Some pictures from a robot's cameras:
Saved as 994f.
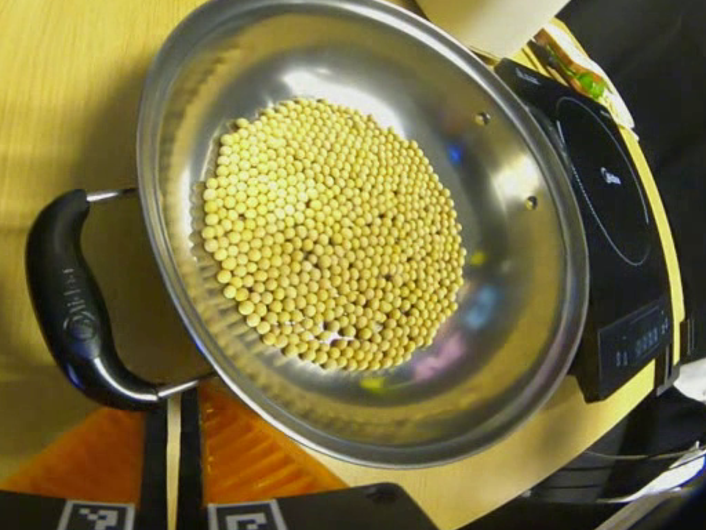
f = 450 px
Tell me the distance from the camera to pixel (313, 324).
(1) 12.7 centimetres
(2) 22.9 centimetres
(2)
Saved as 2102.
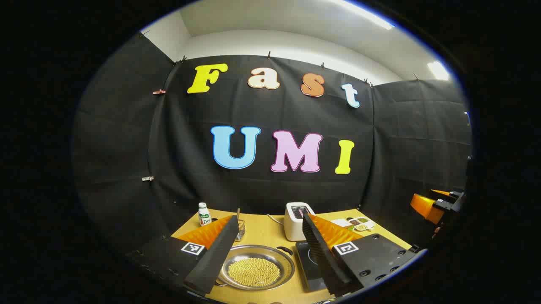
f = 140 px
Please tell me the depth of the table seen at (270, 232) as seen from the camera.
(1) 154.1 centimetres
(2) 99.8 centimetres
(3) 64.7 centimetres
(3)
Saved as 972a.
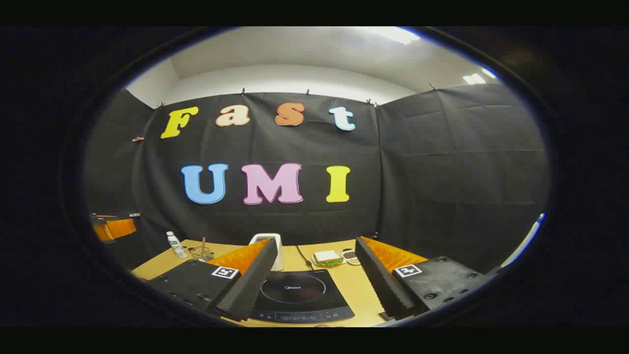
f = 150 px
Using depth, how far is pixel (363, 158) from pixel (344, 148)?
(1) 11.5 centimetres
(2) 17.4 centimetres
(2)
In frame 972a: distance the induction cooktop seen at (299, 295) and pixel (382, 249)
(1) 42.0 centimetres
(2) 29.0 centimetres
(1)
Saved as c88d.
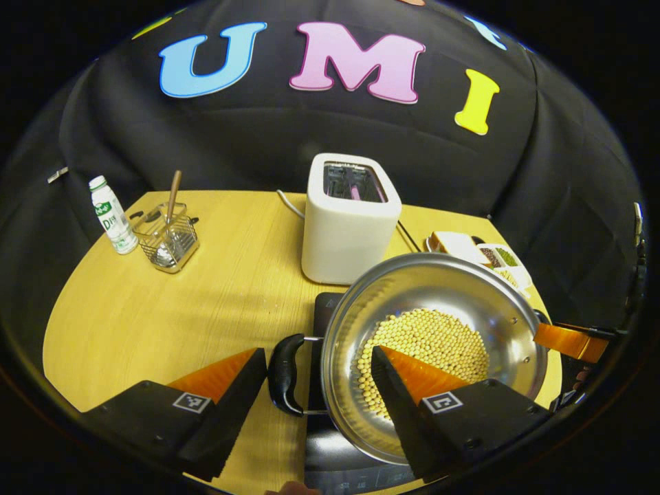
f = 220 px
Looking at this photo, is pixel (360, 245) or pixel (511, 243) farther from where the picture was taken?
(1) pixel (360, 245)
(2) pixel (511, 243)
(2)
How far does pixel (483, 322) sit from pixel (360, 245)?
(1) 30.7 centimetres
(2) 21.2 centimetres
(2)
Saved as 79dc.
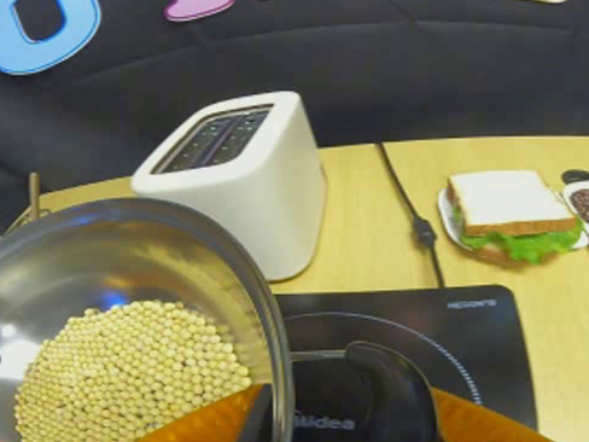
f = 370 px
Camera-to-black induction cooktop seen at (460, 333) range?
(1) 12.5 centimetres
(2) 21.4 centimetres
(2)
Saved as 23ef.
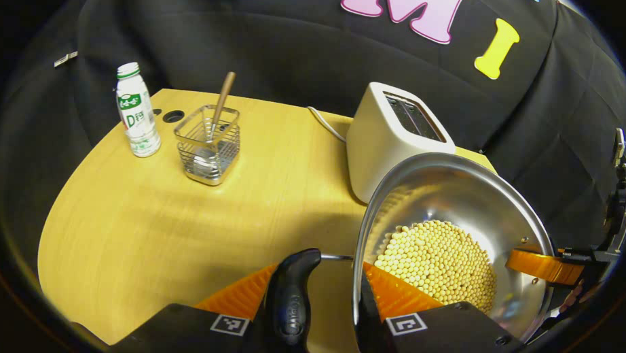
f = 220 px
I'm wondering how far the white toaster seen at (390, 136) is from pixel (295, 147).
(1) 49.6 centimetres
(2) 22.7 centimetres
(2)
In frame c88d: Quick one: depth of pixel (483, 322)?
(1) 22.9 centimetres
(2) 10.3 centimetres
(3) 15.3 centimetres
(1)
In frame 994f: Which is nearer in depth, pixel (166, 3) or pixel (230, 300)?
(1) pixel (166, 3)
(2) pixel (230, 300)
(2)
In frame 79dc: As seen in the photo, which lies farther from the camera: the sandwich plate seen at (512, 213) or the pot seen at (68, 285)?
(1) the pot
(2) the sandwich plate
(2)
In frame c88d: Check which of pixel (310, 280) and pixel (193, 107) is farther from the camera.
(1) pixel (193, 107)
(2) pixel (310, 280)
(1)
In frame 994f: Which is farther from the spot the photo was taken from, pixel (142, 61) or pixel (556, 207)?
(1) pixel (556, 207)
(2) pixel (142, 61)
(1)
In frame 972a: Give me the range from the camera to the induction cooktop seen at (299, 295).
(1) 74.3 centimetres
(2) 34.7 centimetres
(2)
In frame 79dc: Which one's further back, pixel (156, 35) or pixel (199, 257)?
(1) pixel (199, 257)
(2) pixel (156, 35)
(2)
